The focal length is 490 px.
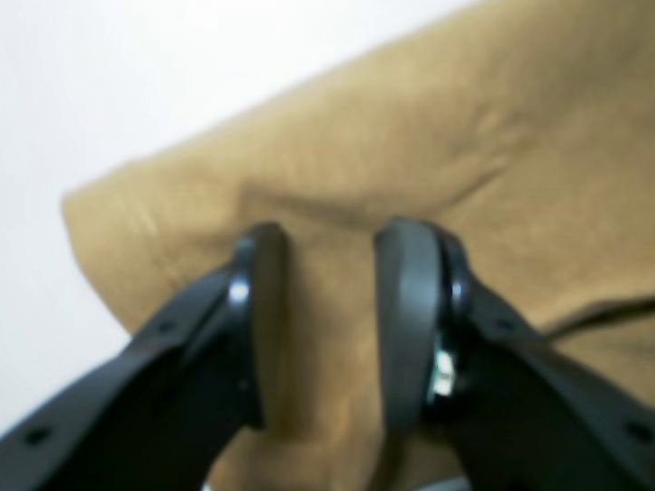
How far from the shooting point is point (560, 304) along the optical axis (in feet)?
0.436

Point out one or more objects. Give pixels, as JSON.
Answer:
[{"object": "T-shirt", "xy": [568, 150]}]

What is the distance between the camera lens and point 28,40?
12.6 centimetres

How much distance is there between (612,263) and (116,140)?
139 millimetres

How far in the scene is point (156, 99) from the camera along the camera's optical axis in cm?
13.0

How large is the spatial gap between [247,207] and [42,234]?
2.43 inches

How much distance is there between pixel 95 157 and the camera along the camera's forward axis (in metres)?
0.133

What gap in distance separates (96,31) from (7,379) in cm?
10.3

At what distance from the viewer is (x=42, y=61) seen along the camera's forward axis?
0.128 metres

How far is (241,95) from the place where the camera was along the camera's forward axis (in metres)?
0.128

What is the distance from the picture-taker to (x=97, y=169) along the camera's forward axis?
0.440 ft

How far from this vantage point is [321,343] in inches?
5.07

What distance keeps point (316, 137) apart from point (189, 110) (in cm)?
3.5

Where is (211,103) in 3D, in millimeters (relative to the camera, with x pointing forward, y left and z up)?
(129, 29, 36)

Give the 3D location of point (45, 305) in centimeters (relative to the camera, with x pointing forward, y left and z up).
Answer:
(14.3, 8.1, -1.8)
